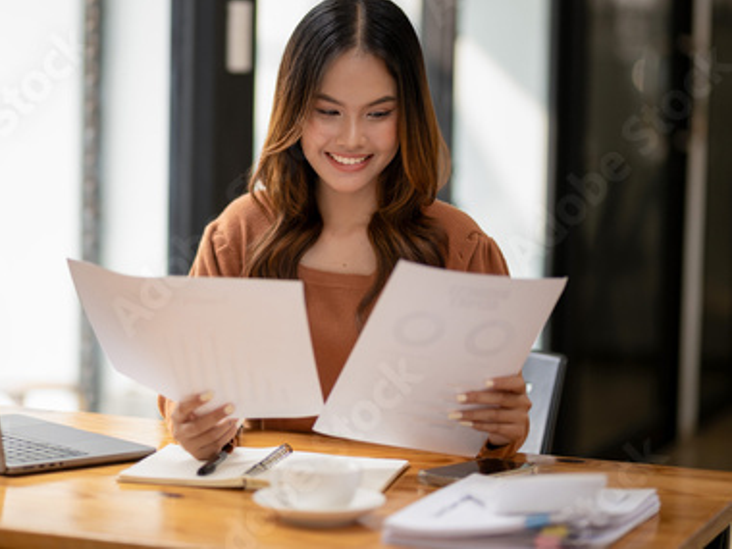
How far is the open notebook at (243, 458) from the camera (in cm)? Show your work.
Edges: (133, 465), (404, 470)
Real size across the view ≈ 32.2 cm
Apparent size = √((404 - 133)² + (470 - 465)²) = 271 px
Focal length ≈ 2970 px
Depth = focal length · real size / apparent size = 2970 · 32.2 / 271 = 352.9 cm
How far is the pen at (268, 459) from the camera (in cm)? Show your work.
Edges: (248, 476), (290, 445)
Real size across the view ≈ 6.2 cm
Apparent size = √((290 - 248)² + (476 - 445)²) = 52 px
Depth = focal length · real size / apparent size = 2970 · 6.2 / 52 = 354.1 cm
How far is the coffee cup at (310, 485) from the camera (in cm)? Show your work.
Edges: (270, 479), (360, 485)
Real size across the view ≈ 10.1 cm
Apparent size = √((360 - 270)² + (485 - 479)²) = 90 px
Depth = focal length · real size / apparent size = 2970 · 10.1 / 90 = 333.3 cm
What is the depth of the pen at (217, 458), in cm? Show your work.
Edges: (196, 475), (234, 442)
Real size across the view ≈ 6.0 cm
Apparent size = √((234 - 196)² + (475 - 442)²) = 50 px
Depth = focal length · real size / apparent size = 2970 · 6.0 / 50 = 356.4 cm
